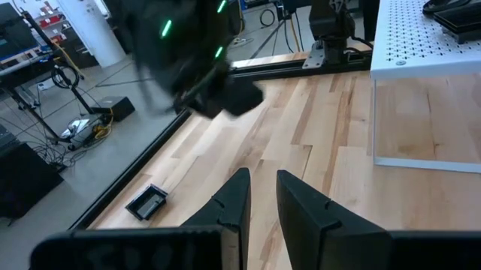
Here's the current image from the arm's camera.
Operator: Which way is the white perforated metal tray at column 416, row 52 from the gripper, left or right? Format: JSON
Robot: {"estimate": "right"}
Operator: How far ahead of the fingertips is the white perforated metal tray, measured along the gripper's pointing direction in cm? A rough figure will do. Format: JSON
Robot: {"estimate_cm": 20}
